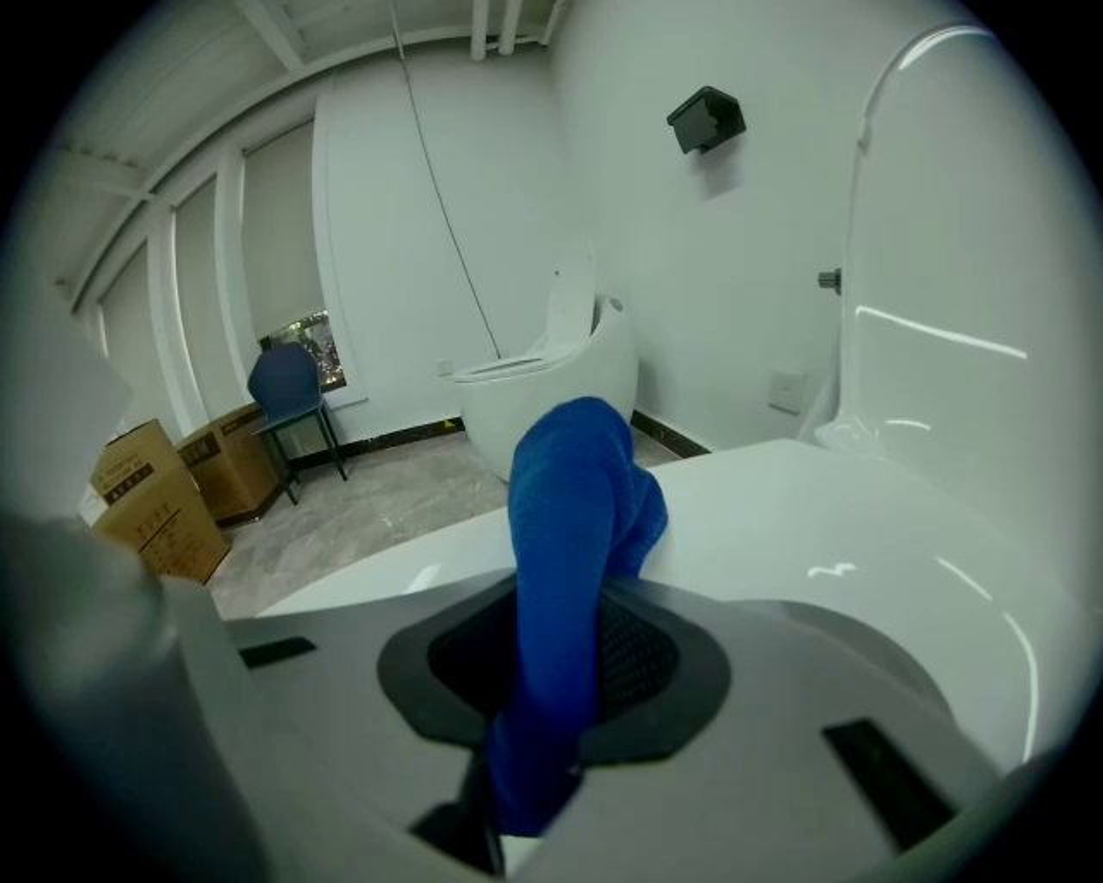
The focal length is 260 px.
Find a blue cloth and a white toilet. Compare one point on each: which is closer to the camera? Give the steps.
Blue cloth: at (588, 513), depth ≈ 9.5 cm
White toilet: at (583, 354), depth ≈ 75.5 cm
Depths: 9.5 < 75.5
Closer to the camera: blue cloth
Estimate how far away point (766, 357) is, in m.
0.529
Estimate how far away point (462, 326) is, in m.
1.374
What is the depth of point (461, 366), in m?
1.459
